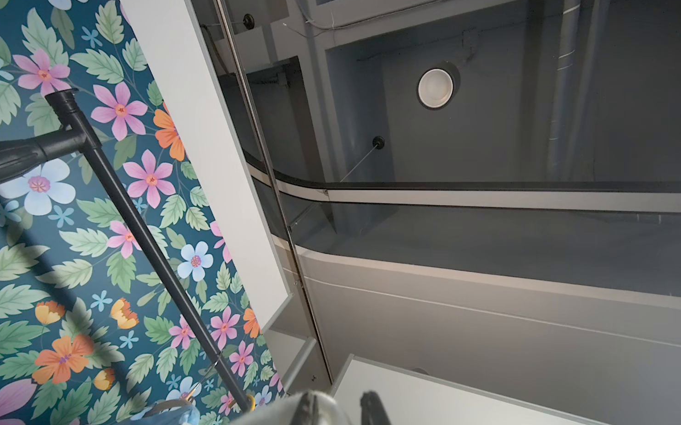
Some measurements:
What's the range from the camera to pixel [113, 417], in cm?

55.3cm

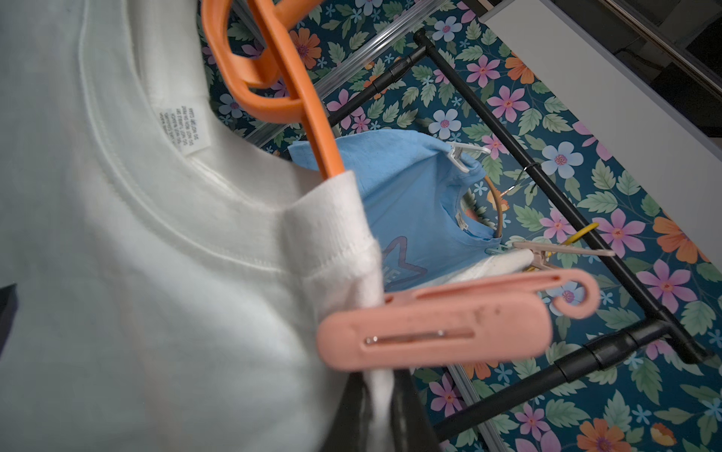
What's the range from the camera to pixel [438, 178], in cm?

36.2cm

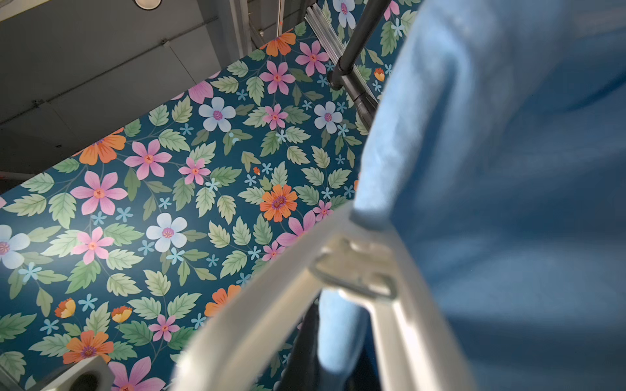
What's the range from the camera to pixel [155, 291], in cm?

51.8cm

